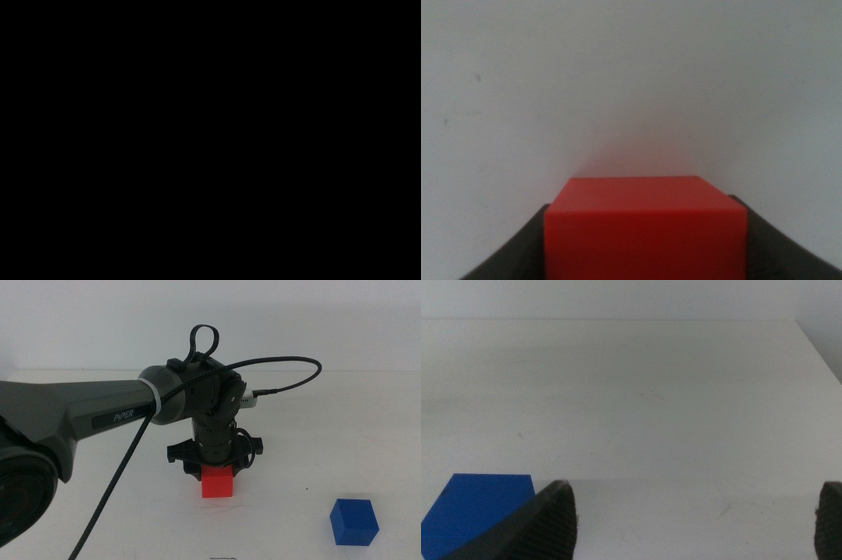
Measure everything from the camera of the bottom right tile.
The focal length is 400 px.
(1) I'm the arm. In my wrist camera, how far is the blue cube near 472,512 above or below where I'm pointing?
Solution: 7.4 cm down
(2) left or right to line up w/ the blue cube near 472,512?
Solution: left
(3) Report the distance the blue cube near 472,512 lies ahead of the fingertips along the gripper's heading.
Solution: 10.0 cm
